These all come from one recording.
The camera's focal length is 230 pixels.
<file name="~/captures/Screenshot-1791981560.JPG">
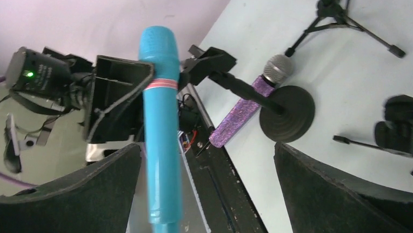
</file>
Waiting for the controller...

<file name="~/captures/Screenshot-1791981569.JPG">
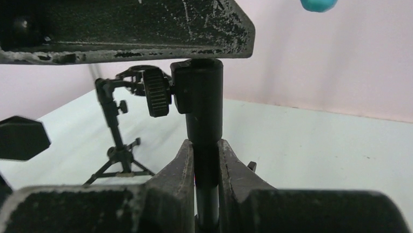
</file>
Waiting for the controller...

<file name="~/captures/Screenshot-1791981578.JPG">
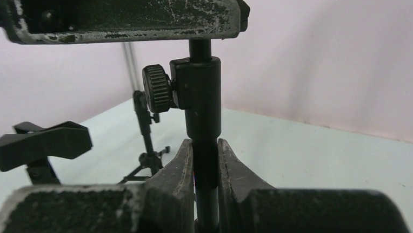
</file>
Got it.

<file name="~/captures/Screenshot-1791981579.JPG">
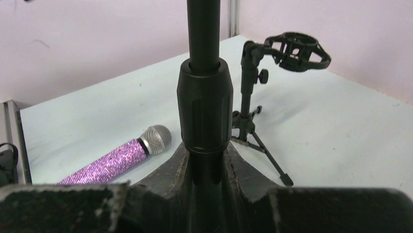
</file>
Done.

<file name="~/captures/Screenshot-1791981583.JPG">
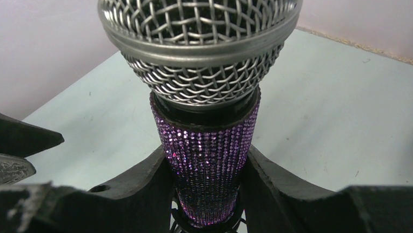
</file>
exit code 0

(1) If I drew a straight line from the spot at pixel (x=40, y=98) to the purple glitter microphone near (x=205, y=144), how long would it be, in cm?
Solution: 72.6 cm
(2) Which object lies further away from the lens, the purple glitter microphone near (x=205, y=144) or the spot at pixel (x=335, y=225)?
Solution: the purple glitter microphone near (x=205, y=144)
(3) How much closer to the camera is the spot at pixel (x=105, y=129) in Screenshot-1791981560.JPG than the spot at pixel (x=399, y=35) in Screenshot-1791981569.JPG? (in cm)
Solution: 22.7 cm
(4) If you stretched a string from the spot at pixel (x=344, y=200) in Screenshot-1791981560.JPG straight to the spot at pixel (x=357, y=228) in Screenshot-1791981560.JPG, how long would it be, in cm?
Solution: 0.9 cm
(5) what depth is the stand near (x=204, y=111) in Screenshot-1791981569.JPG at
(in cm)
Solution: 10.5 cm
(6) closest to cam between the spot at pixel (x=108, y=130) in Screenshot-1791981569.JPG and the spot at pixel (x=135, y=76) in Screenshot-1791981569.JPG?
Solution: the spot at pixel (x=135, y=76) in Screenshot-1791981569.JPG
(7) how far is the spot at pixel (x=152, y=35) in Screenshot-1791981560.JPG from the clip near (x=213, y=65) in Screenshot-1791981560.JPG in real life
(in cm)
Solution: 8.2 cm
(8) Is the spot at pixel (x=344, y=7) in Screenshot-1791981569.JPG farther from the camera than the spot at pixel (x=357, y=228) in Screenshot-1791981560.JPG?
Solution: yes
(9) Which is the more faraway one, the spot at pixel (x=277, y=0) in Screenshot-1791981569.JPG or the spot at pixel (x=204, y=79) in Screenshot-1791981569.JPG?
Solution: the spot at pixel (x=277, y=0) in Screenshot-1791981569.JPG
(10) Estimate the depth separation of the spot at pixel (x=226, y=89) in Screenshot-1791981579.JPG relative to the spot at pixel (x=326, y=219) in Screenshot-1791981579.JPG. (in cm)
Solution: 6.4 cm
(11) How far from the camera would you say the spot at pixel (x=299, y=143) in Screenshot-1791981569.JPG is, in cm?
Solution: 49.7 cm
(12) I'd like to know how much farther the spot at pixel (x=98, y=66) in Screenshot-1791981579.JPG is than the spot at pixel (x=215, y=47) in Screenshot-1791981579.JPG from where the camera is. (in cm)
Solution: 58.3 cm
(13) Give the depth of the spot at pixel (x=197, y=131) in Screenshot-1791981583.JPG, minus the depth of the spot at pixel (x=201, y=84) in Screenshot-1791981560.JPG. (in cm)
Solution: -62.9 cm
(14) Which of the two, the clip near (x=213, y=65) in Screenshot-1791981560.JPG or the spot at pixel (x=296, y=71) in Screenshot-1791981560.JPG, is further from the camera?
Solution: the spot at pixel (x=296, y=71) in Screenshot-1791981560.JPG
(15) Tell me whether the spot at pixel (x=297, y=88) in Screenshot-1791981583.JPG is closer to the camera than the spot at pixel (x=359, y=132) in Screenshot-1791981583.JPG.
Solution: no
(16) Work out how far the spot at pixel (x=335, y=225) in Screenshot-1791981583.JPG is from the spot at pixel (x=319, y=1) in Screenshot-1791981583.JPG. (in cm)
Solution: 54.6 cm
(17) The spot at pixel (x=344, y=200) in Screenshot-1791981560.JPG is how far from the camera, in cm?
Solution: 7.2 cm
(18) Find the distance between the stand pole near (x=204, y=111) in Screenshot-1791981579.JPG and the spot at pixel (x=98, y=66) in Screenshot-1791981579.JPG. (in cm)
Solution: 66.7 cm
